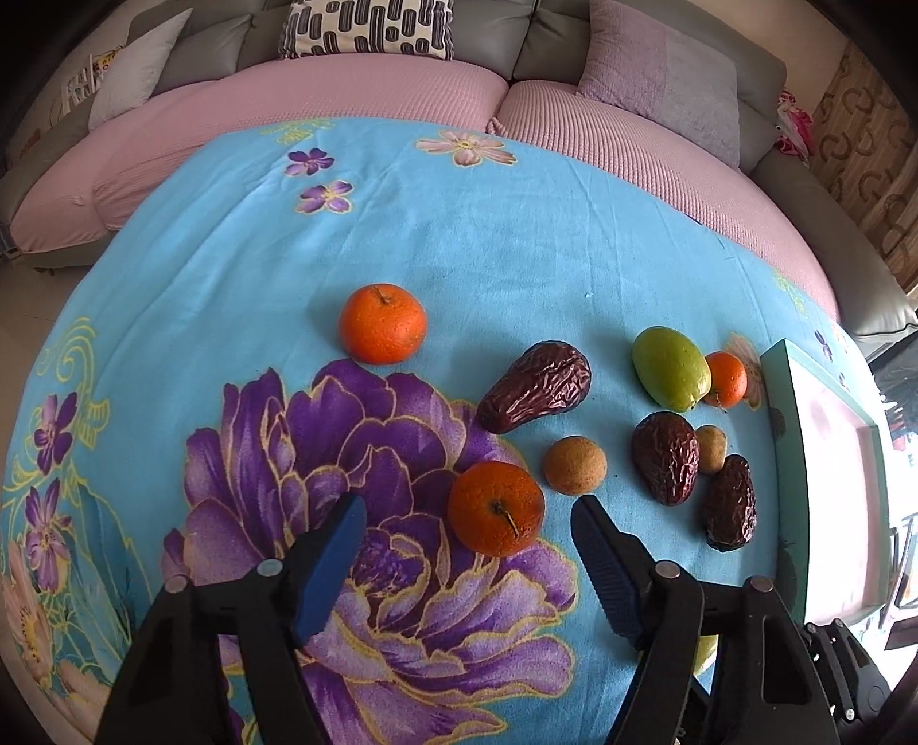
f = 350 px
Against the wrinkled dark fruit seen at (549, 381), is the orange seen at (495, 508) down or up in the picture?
Down
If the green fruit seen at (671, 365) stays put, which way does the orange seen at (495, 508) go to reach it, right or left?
Right
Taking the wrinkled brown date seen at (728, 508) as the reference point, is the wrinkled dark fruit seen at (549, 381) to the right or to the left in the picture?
Left
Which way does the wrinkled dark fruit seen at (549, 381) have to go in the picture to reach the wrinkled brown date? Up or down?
Down
